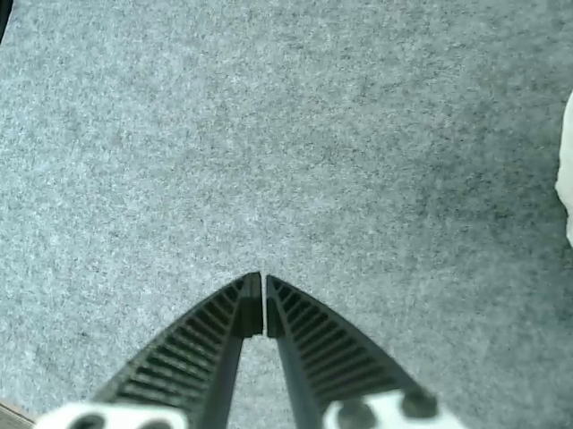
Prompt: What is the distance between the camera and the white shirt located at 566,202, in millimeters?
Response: It's roughly 227 mm from the lens.

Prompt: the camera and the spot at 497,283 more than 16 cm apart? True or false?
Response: true

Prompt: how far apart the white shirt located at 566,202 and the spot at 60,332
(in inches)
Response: About 14.2 in apart.

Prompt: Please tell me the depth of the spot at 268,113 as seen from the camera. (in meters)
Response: Approximately 0.282 m.

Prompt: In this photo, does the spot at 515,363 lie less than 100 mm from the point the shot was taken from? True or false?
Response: false

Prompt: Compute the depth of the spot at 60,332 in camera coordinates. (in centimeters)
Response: Maybe 31.8 cm.

